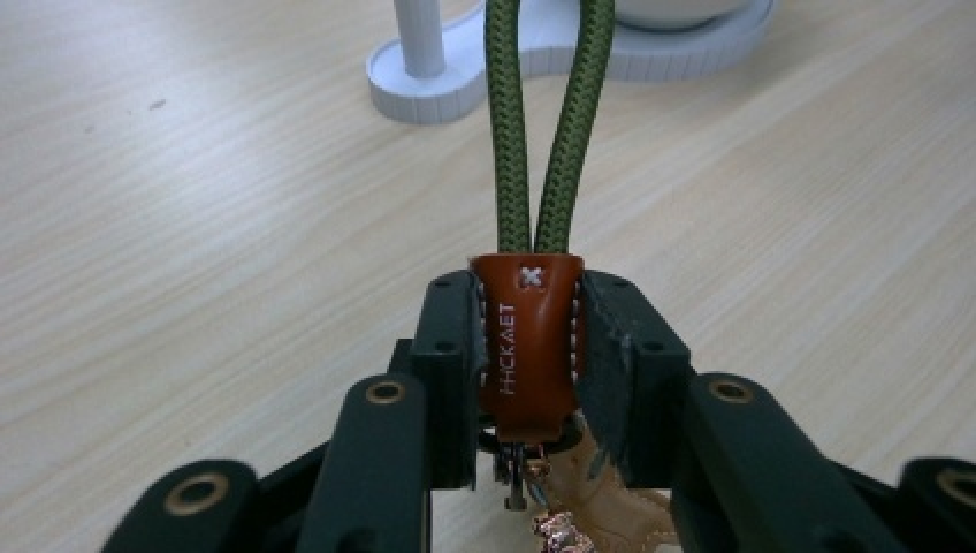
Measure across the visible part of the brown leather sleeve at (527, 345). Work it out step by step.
True size ≈ 3.3 cm
Endpoints: (527, 254), (527, 441)
Apparent size = 441 − 254 = 187 px
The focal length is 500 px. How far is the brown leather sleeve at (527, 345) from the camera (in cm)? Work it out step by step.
Depth = focal length × true size / apparent size = 500 × 3.3 / 187 = 8.8 cm
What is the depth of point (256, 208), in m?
0.213
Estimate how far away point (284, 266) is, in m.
0.196
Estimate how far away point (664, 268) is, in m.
0.195
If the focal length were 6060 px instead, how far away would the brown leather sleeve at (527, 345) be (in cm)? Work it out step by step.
Depth = focal length × true size / apparent size = 6060 × 3.3 / 187 = 106.9 cm
